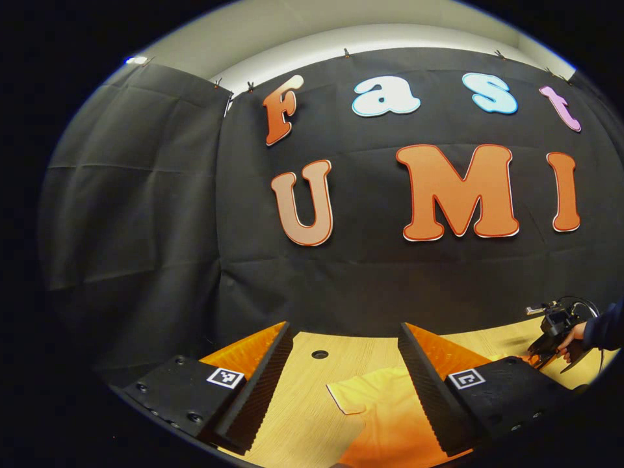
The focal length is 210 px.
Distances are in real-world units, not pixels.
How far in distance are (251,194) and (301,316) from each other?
1.994ft

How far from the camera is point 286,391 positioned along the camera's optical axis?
0.398 meters

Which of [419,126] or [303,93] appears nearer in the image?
[419,126]

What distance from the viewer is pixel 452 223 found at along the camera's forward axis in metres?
0.515

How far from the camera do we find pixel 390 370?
17.46 inches

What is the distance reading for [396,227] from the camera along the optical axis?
602 mm

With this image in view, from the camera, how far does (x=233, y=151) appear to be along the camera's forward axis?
37.54 inches

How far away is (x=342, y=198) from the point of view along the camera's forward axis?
66.4 cm

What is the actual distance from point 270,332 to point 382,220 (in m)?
0.564

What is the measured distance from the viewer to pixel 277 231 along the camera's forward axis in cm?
79.6

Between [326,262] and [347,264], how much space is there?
0.242ft

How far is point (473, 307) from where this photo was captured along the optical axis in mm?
510

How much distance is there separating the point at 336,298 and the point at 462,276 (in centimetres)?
44.5

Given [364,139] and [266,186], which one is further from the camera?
[266,186]

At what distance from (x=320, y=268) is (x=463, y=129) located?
29.18 inches

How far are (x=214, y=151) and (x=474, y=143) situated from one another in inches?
46.68

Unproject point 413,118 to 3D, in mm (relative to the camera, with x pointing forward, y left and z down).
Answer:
(535, -320, -447)

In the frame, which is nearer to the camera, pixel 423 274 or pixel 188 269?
pixel 423 274

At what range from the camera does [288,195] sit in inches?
30.05

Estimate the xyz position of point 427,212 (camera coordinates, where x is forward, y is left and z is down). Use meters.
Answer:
(0.550, -0.342, -0.077)

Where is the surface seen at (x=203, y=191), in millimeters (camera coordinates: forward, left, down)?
(896, 536, -231)
